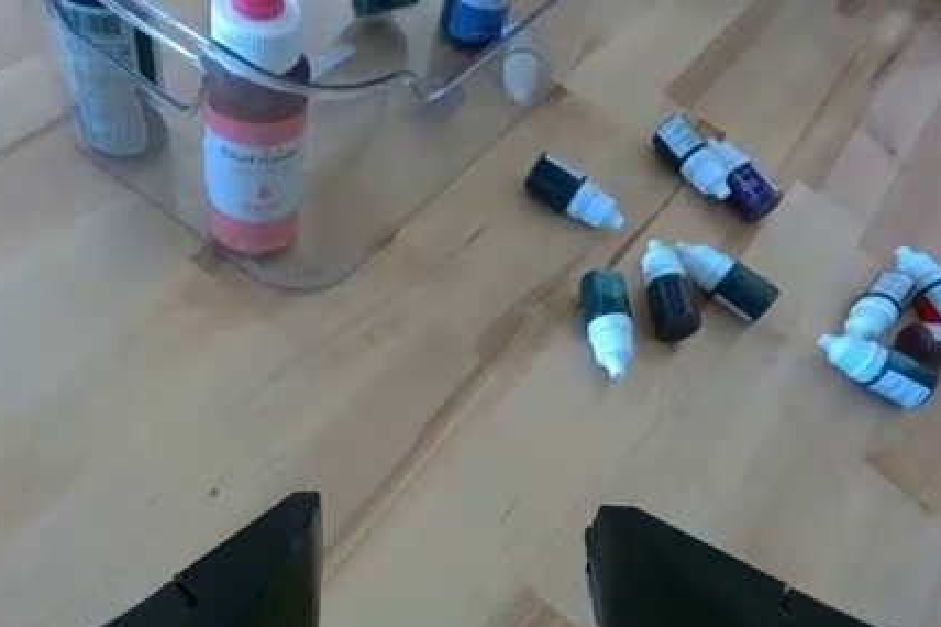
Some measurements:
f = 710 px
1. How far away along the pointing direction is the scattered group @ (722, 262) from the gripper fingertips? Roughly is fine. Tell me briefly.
The gripper's remaining advance to be level with the scattered group @ (722, 262) is 0.22 metres.
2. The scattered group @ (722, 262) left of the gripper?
no
